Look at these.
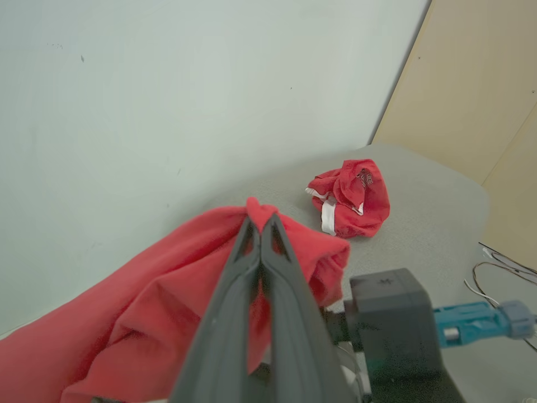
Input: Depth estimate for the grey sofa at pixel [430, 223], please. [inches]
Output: 26.8 inches
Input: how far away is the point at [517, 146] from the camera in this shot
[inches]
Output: 42.1 inches
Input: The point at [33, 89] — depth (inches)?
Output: 13.8 inches
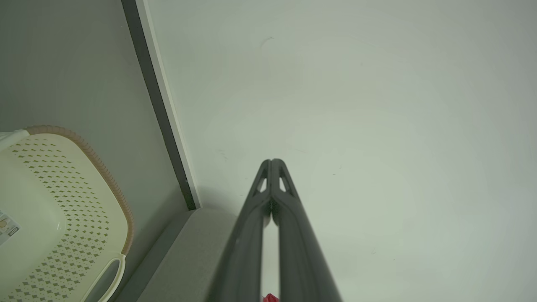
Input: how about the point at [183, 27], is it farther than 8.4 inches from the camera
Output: yes
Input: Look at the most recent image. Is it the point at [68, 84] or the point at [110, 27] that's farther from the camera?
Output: the point at [110, 27]
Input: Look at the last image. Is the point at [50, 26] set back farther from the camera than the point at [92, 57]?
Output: no
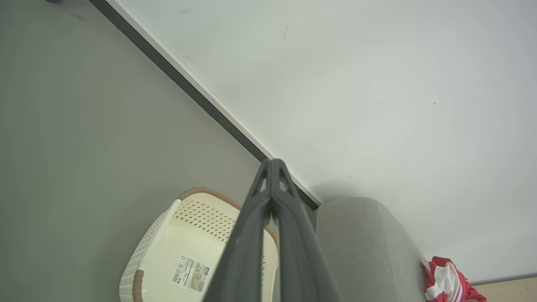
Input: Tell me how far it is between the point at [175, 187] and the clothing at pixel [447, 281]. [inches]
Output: 28.1 inches
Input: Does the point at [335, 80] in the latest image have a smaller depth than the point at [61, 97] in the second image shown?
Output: no
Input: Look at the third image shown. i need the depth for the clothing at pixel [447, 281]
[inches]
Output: 19.2 inches
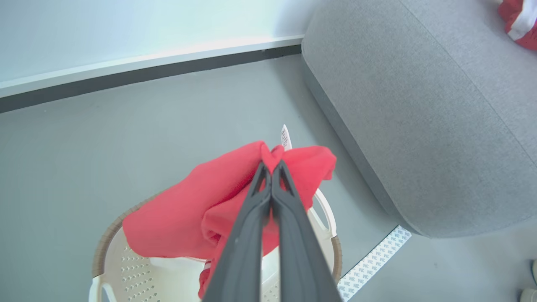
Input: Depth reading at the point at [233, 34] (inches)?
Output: 18.7 inches
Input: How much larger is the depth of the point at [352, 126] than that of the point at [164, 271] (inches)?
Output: 4.7 inches
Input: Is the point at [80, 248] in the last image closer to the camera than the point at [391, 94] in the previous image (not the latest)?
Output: yes
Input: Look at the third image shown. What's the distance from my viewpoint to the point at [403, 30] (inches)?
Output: 17.0 inches
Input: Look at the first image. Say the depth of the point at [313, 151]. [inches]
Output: 42.1 inches
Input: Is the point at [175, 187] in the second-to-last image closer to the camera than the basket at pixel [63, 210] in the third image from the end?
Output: no
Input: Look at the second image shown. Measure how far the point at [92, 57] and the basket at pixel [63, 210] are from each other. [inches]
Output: 12.1 inches
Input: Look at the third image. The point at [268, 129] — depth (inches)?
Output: 26.1 inches
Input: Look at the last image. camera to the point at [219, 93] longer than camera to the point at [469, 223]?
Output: yes
